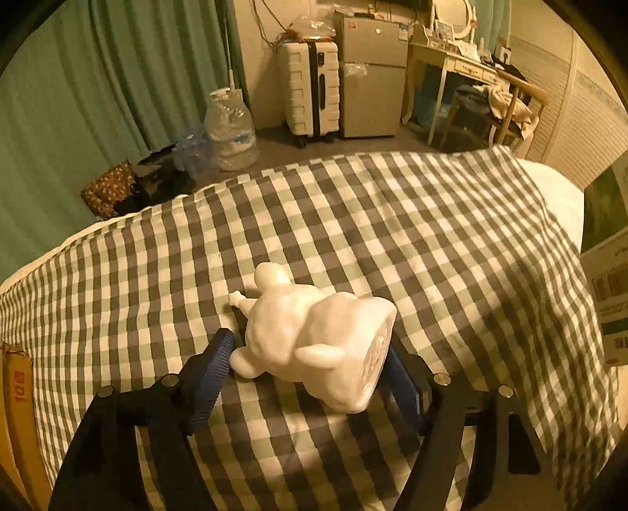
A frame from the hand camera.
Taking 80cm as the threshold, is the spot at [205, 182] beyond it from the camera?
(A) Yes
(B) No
A
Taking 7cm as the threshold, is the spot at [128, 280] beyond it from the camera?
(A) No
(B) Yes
B
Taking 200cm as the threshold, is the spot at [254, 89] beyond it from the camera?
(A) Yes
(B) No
B
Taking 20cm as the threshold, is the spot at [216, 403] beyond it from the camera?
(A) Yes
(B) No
B
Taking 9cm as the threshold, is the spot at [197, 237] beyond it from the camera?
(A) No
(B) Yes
B
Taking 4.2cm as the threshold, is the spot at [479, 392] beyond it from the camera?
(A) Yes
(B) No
A
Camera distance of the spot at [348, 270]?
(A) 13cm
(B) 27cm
A
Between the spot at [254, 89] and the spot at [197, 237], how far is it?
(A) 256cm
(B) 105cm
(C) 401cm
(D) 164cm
D
